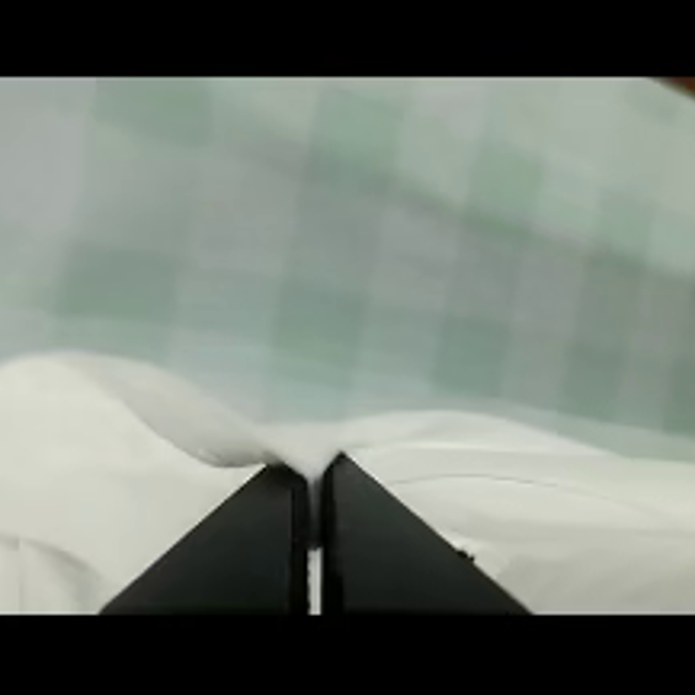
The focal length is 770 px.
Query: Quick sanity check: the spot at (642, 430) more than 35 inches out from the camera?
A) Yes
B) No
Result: B
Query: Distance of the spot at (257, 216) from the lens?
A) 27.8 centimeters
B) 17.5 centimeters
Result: A
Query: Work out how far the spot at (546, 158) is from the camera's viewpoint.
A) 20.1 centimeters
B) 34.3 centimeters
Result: B
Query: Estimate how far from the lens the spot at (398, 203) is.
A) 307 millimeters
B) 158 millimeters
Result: A
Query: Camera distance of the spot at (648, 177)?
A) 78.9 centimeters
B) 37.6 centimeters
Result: B
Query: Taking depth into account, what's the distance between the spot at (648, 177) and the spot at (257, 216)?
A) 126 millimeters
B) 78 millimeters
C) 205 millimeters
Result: C
